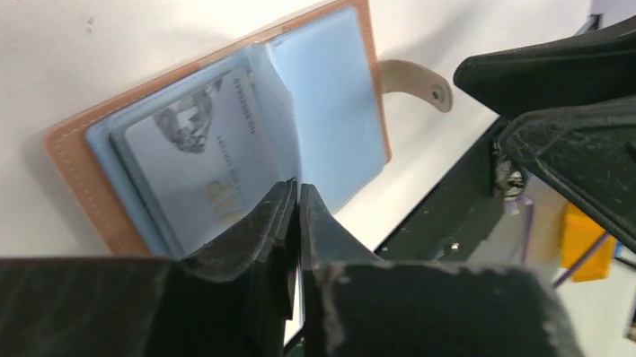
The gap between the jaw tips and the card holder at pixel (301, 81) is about 0.056 meters.
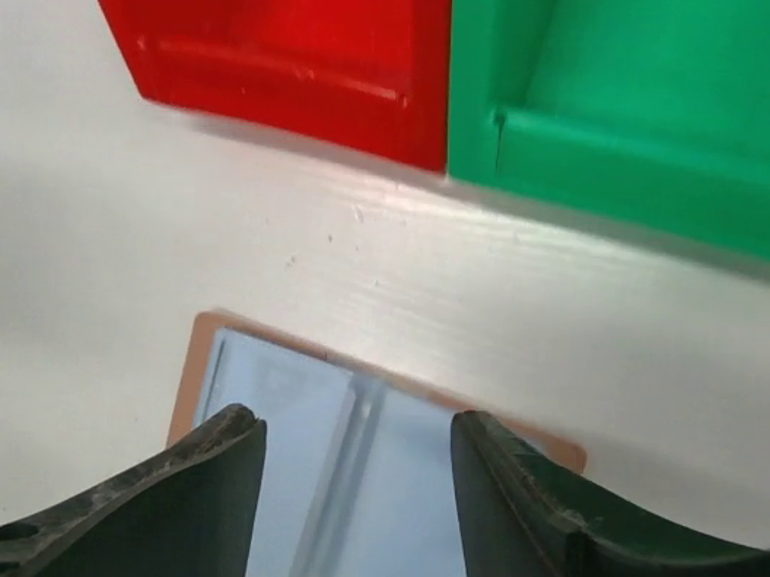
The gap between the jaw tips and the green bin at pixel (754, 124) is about 0.154 meters.
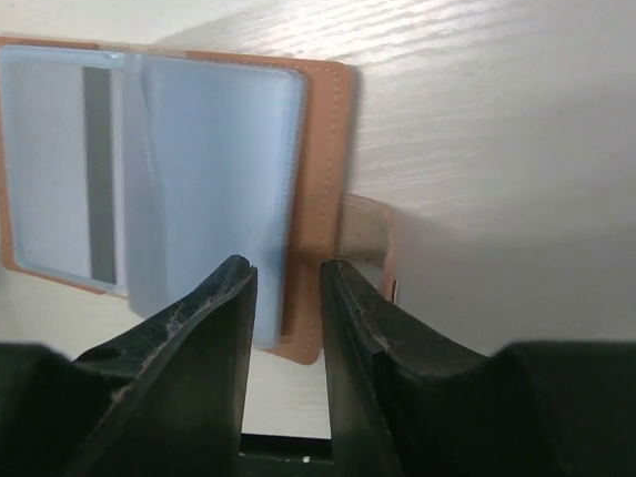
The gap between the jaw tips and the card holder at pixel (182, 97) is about 0.071 meters.
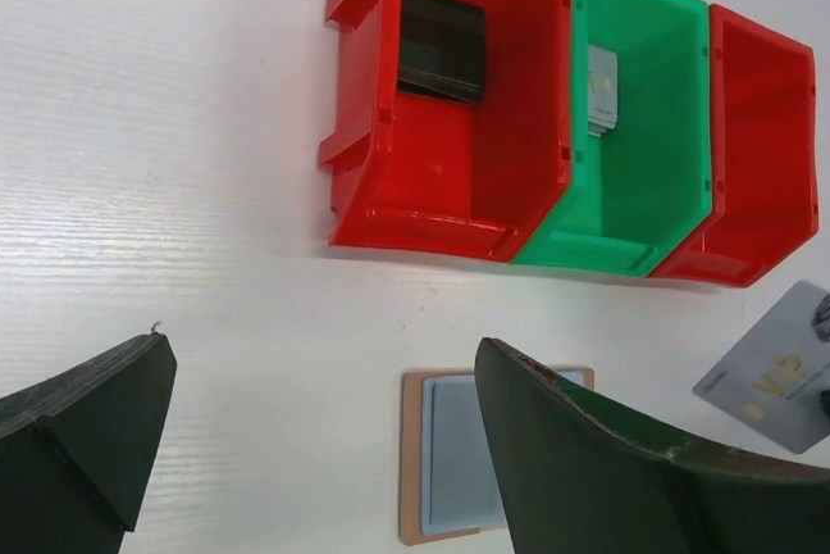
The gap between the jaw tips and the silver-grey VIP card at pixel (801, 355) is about 0.242 meters.
